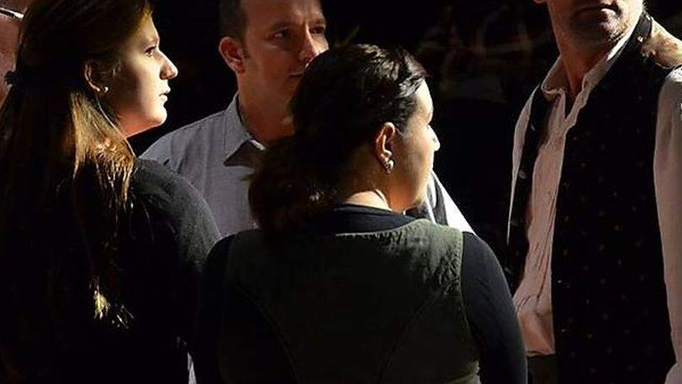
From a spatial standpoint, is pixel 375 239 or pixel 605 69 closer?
pixel 375 239

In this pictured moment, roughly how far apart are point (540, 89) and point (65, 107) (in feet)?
5.67

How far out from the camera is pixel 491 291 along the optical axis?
4.40 metres

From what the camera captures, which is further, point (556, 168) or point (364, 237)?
point (556, 168)

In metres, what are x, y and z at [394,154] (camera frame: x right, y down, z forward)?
(0.07, -0.05, 4.58)

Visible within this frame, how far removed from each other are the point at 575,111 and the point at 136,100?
4.03ft

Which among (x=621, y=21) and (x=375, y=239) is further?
(x=621, y=21)

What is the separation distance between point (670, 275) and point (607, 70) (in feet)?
2.08

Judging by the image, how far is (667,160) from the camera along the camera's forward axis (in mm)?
5184

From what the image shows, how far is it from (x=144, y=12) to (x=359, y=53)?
347mm

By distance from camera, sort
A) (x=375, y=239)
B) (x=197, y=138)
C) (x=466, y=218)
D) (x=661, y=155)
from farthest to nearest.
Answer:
(x=466, y=218), (x=197, y=138), (x=661, y=155), (x=375, y=239)

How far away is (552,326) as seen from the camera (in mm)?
5679

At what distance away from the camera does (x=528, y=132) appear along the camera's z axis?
6138 millimetres

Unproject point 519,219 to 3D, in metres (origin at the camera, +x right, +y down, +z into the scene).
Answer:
(0.32, 0.05, 6.08)

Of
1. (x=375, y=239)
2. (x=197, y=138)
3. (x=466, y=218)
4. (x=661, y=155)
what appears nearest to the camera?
(x=375, y=239)

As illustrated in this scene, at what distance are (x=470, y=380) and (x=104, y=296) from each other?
49cm

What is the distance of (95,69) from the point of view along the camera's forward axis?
4.65 metres

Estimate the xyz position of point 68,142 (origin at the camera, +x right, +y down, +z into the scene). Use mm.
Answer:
(-366, -66, 4518)

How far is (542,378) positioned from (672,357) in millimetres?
659

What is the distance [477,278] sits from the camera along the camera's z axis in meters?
4.38

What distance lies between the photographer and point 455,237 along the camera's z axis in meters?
4.42

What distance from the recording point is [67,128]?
455cm

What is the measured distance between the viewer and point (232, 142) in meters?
6.36
